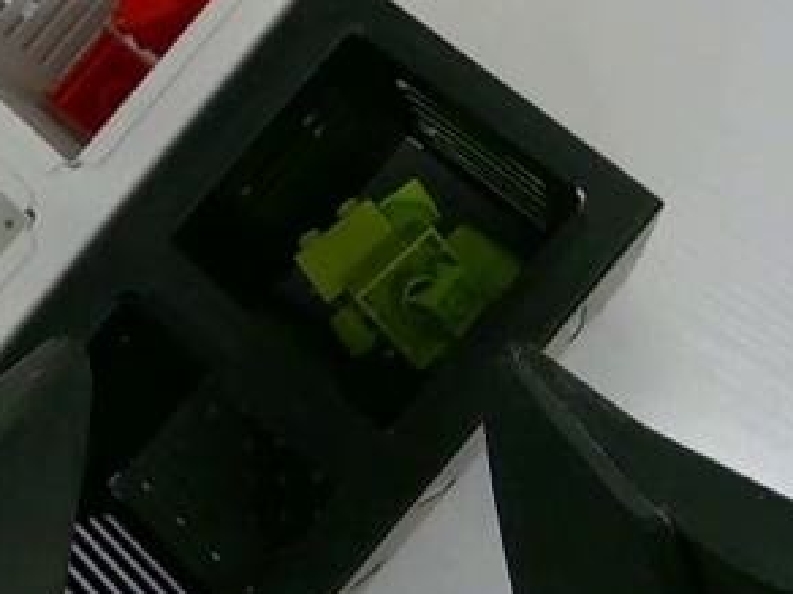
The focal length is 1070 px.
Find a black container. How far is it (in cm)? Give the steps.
Position in the image: (329, 101)
Edge pixels: (99, 237), (419, 506)
Apparent span = √((419 − 99)² + (506 − 237)²) = 418 px
Physical span ≈ 10.8 cm
Distance from the camera = focal length × physical span ÷ apparent span = 1070 × 10.8 ÷ 418 = 27.6 cm
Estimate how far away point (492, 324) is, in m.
0.26
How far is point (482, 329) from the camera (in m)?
0.26
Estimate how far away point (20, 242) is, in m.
0.29
